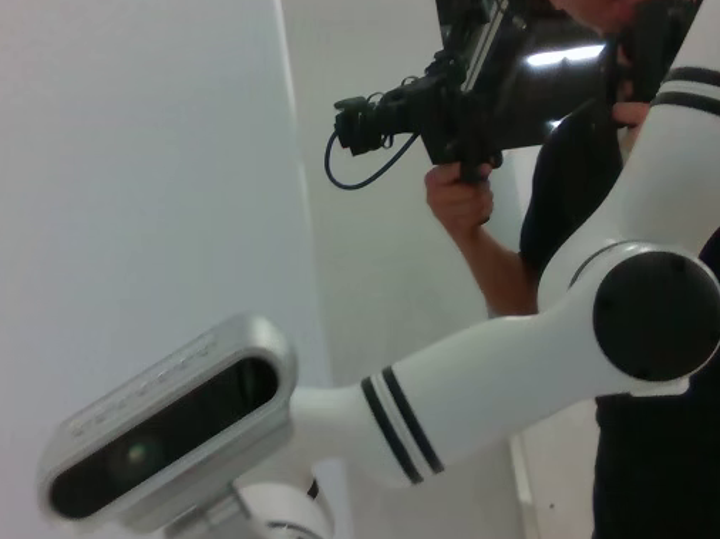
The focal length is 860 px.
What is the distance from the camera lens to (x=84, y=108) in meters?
0.796

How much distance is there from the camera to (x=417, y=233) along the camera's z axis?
1.577m

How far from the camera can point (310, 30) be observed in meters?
1.738

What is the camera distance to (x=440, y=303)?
5.111 ft

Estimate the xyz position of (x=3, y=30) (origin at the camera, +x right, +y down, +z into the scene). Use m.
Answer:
(-0.335, -0.225, 0.808)

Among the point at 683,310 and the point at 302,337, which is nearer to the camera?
the point at 683,310

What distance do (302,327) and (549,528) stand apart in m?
0.992

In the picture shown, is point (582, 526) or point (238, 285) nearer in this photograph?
point (238, 285)

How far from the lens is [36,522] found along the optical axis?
745 millimetres

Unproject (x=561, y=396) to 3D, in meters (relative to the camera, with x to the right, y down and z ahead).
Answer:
(0.112, 0.071, 0.491)

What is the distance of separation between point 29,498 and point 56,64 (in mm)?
394

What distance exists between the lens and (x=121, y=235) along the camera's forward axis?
78.1 centimetres

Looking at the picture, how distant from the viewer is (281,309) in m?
0.779

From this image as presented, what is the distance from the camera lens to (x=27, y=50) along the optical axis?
2.640 feet

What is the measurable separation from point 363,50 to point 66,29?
3.254 ft

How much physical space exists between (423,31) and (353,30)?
0.457 ft

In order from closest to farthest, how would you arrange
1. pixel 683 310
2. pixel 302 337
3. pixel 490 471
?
1. pixel 683 310
2. pixel 302 337
3. pixel 490 471

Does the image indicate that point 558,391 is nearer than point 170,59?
Yes

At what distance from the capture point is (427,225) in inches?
62.21

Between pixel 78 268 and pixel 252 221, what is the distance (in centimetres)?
16.2

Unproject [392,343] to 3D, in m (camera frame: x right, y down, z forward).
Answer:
(0.057, 0.132, 1.545)

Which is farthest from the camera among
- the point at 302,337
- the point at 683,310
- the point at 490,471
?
the point at 490,471

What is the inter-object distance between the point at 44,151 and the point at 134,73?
11.0 cm
